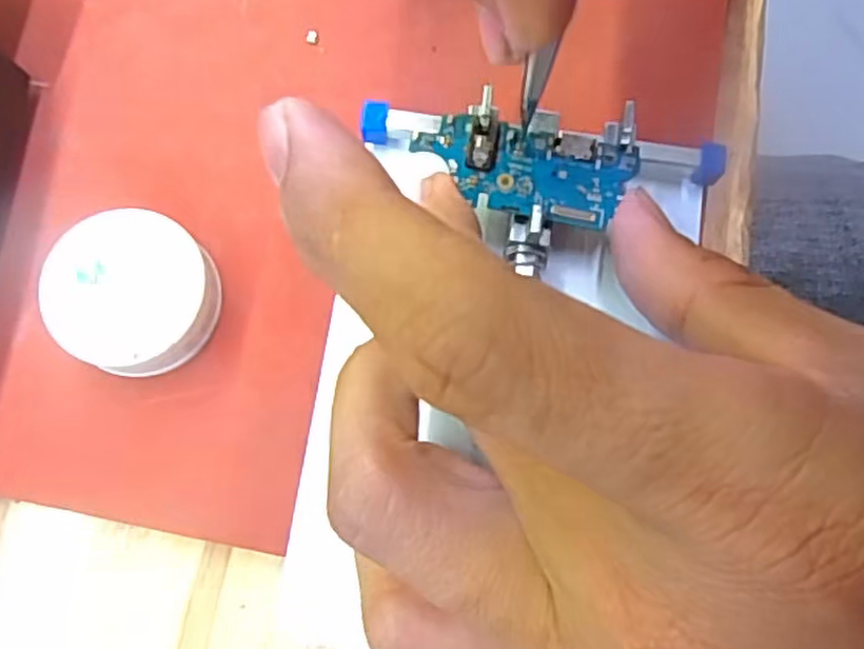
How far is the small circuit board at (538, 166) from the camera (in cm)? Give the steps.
Edge pixels: (410, 150), (635, 144)
Physical size ≈ 4.8 cm
Size in the image = √((635 − 410)² + (150 − 144)²) = 225 px
Focal length ≈ 720 px
Distance from the camera = focal length × physical size ÷ size in the image = 720 × 4.8 ÷ 225 = 15.4 cm
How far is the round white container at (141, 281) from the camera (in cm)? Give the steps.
Edge pixels: (37, 291), (222, 291)
Physical size ≈ 4.1 cm
Size in the image = 222 − 37 = 185 px
Distance from the camera = focal length × physical size ÷ size in the image = 720 × 4.1 ÷ 185 = 16.0 cm
